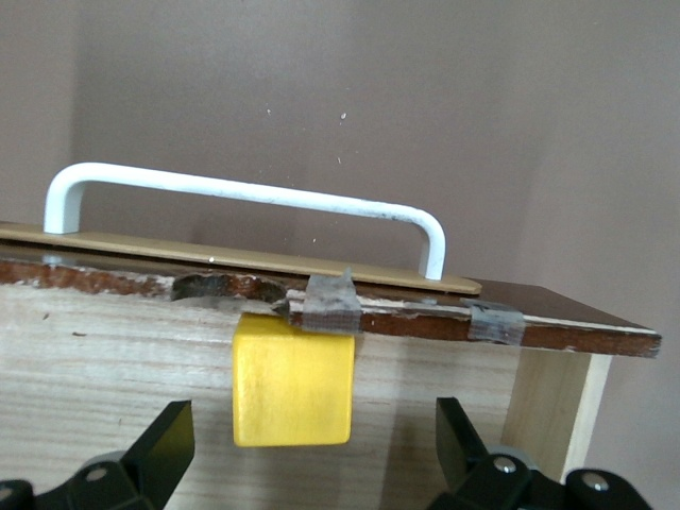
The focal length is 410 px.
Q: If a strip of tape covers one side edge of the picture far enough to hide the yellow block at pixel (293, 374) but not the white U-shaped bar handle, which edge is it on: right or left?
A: right
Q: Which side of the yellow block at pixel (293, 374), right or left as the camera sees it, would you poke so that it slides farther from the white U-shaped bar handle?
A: left
